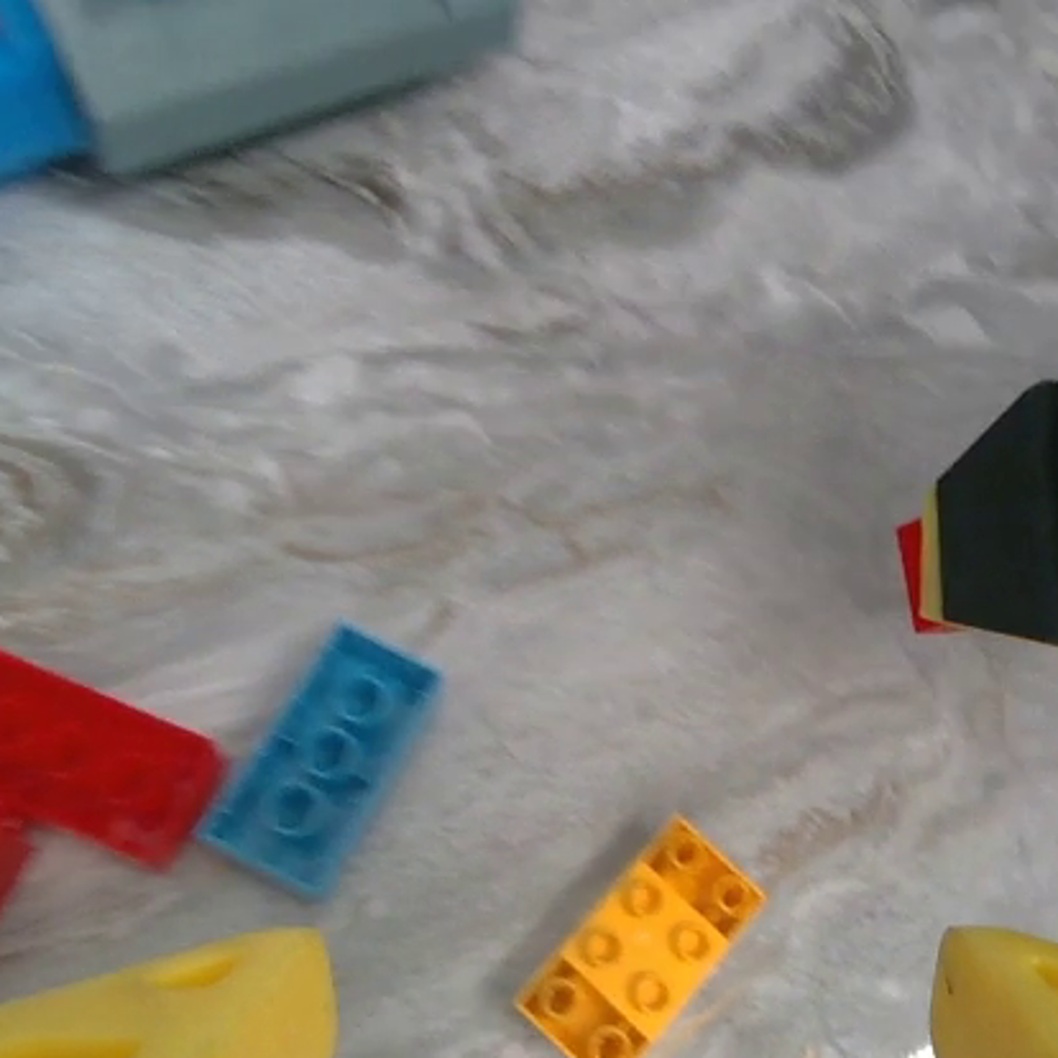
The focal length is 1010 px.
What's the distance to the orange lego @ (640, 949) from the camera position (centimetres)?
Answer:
24.8
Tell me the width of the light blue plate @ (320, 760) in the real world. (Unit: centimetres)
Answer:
3.3
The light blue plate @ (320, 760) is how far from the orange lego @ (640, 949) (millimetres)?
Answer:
92
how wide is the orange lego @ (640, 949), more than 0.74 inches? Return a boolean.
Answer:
True
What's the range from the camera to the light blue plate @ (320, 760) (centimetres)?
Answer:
25.1
